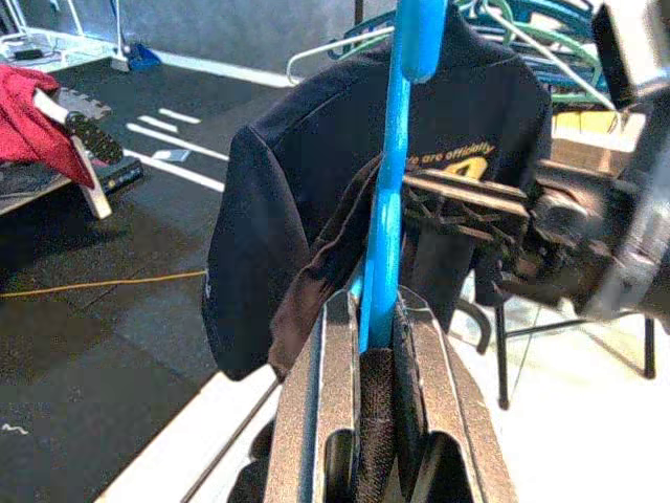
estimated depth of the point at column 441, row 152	48.5 cm.
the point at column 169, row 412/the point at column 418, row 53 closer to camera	The point at column 418, row 53.
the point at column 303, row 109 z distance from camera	36.9 cm.
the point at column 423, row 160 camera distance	47.9 cm.
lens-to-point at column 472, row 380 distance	7.3 cm.
